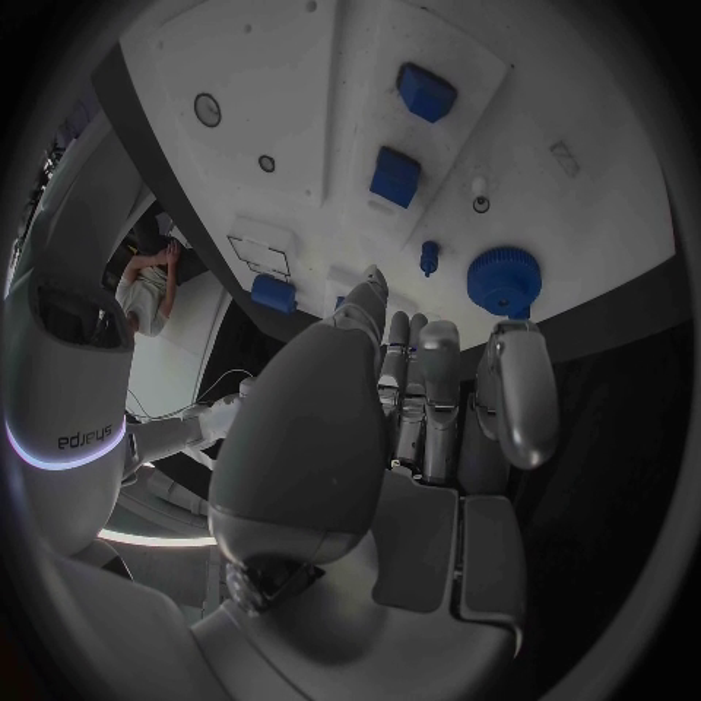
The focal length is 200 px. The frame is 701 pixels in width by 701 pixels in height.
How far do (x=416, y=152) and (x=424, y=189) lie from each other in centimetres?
1.9

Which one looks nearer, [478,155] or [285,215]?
[478,155]

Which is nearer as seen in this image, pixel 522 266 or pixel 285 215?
pixel 522 266

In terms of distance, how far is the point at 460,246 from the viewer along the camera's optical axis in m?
0.123

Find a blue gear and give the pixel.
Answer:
(503,282)

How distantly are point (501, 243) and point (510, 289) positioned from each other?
0.088 feet

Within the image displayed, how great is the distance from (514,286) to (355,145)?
12.5 cm

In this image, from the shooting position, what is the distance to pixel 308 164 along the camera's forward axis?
10.0 cm

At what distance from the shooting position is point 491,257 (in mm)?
111

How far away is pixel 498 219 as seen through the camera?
0.303 feet

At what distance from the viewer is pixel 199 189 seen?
133 millimetres

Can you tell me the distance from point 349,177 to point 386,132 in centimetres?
3.4

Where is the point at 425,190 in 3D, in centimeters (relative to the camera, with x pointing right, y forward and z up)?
(4.1, 9.3, 7.3)

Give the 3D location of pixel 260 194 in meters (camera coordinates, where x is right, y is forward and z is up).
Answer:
(-0.074, 0.132, 0.102)

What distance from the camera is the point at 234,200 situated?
14.2 cm

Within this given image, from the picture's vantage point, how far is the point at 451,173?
83 millimetres

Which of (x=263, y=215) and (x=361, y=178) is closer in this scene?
(x=361, y=178)

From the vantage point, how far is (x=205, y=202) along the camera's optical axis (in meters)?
0.149
